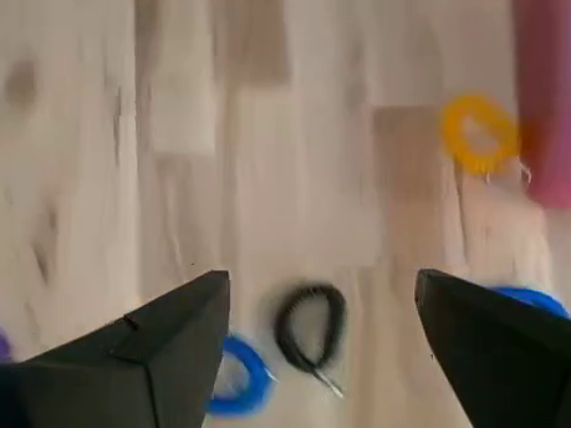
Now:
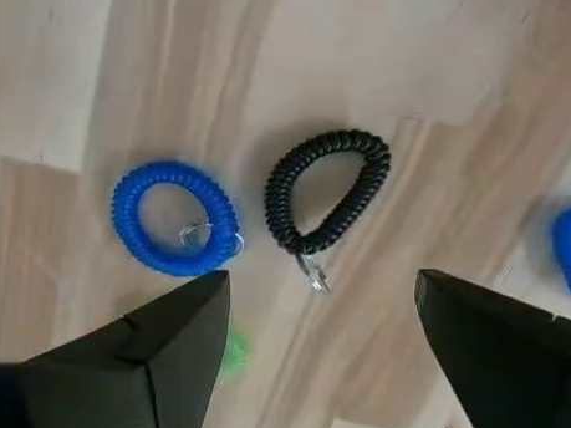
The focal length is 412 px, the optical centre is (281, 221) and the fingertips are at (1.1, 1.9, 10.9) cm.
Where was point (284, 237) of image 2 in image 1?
[300, 364]
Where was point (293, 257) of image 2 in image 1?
[312, 375]
